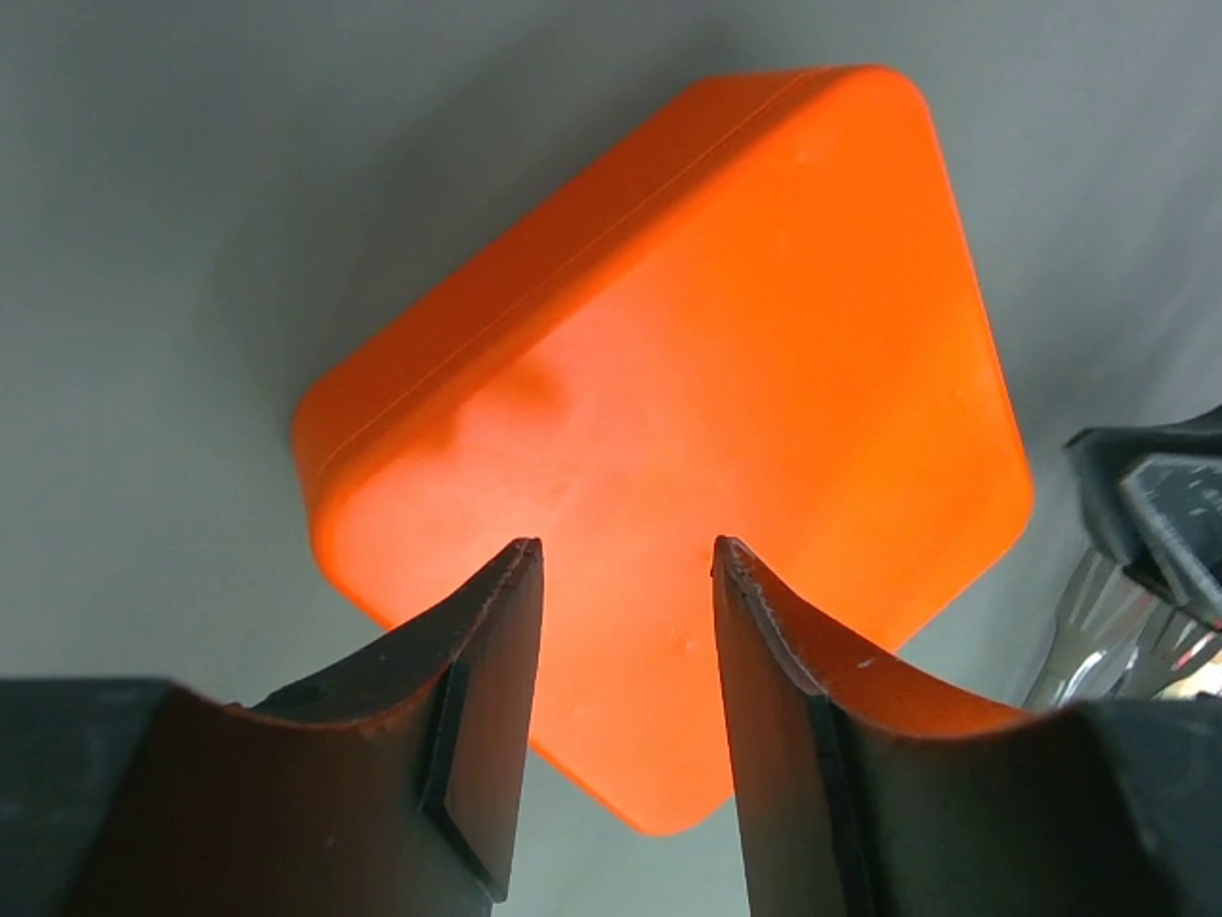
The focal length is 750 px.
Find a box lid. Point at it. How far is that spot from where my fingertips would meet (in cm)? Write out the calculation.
Where the fingertips would meet: at (625, 556), depth ≈ 14.9 cm
Box lid: at (688, 381), depth ≈ 18.5 cm
Ahead = object depth − fingertip depth = 18.5 − 14.9 = 3.6 cm
Right of the fingertips ≈ 1.6 cm
Down from the fingertips ≈ -3.9 cm
Total distance = √(ahead² + right² + down²) = √(3.6² + 1.6² + (-3.9)²) = 5.5 cm
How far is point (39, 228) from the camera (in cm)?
17.0
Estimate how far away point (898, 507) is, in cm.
23.7
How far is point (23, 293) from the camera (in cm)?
17.3
